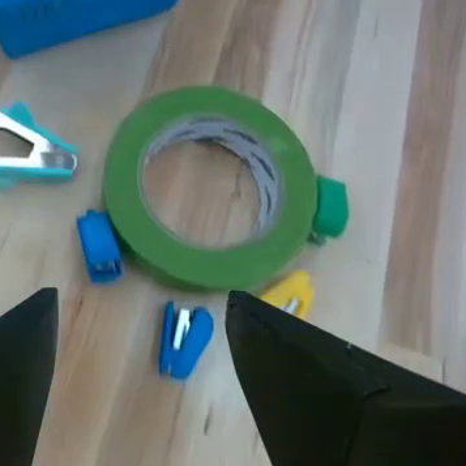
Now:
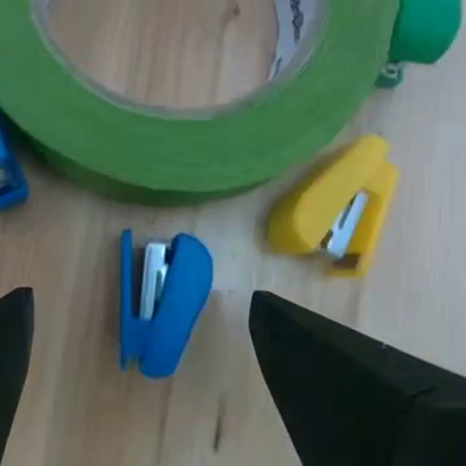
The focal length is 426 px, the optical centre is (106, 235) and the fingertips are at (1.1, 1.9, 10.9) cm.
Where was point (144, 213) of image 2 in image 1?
[179, 295]
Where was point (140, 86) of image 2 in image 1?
[183, 229]
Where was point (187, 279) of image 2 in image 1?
[199, 330]
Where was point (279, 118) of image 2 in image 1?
[254, 255]
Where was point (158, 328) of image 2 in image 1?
[182, 354]
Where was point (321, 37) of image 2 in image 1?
[281, 212]
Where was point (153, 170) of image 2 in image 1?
[187, 271]
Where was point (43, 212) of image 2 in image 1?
[126, 287]
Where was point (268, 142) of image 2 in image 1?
[247, 267]
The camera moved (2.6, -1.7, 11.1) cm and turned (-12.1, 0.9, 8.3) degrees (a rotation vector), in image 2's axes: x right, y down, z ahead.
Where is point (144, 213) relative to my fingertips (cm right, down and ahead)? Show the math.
In image 1: (179, 295)
Lens distortion: small
Without the rotation = (179, 295) rotated by (12.1, -0.9, -8.3) degrees = (173, 194)
Disparity in x = 173 - 144 = 29 px
Pixels from centre = 173 - 106 = 67 px
Depth = (focal length * move right - pixels from centre * move ahead) / disparity = (426 * 2.6 - 67 * 11.1) / 29 = (1107.6 - 743.7) / 29 = 363.9 / 29 = 12.5 cm
Right of the camera = (x - centre x) * depth / focal length = (144 - 106) * 12.5 / 426 = 1.1 cm
Down from the camera = (y - centre y) * depth / focal length = (213 - 235) * 12.5 / 426 = -0.6 cm
Offset = (right, down, depth) - fingertips = (1.1, -0.6, 12.5) - (1.1, 1.9, 10.9) = (0.0, -2.5, 1.6) cm
Between the fingers? no
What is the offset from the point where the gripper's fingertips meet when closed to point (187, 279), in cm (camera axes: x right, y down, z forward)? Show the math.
In image 1: (199, 330)
Lens distortion: small
Without the rotation = (199, 330) rotated by (12.1, -0.9, -8.3) degrees = (196, 225)
Disparity in y = 225 - 279 = -54 px
Pixels from centre = 225 - 235 = -10 px
Depth = (focal length * move down - pixels from centre * move ahead) / disparity = (426 * (-1.7) - (-10) * 11.1) / (-54) = (-724.2 - (-111)) / (-54) = -613.2 / (-54) = 11.4 cm
Right of the camera = (x - centre x) * depth / focal length = (187 - 106) * 11.4 / 426 = 2.2 cm
Down from the camera = (y - centre y) * depth / focal length = (279 - 235) * 11.4 / 426 = 1.2 cm
Offset = (right, down, depth) - fingertips = (2.2, 1.2, 11.4) - (1.1, 1.9, 10.9) = (1.1, -0.7, 0.5) cm
Between the fingers? maybe
